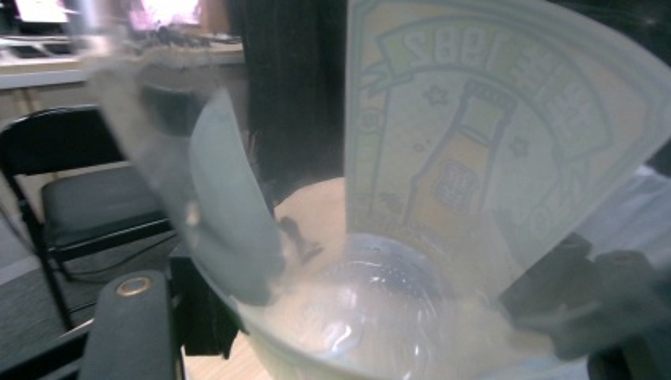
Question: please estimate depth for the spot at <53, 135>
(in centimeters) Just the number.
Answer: 73.1

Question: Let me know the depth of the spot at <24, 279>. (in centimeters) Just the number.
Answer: 124.5

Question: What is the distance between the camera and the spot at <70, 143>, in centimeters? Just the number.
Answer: 76.4

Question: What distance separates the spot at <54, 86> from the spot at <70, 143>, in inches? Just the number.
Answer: 24.2

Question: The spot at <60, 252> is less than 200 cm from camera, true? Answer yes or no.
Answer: Yes.

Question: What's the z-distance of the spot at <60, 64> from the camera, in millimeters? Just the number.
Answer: 1168

